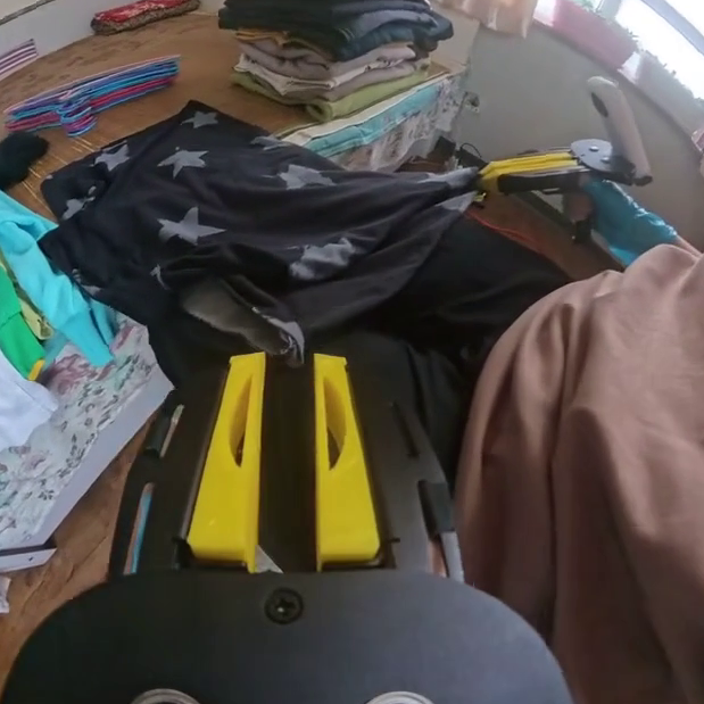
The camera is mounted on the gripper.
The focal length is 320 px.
point (177, 531)–point (231, 485) distance (cm) ... 1.7
point (47, 238)–point (475, 450) distance (cm) ... 46.8
point (279, 292)–point (493, 359) distance (cm) ... 17.1
point (231, 485) distance from lens (cm) ... 6.9
farther one between point (279, 292) and point (177, 531) ... point (279, 292)
sensor-to-point (493, 359) distance (cm) ... 21.8
larger camera distance point (47, 238) or point (475, 450) ... point (47, 238)
camera range to point (494, 284) (cm) ... 27.8
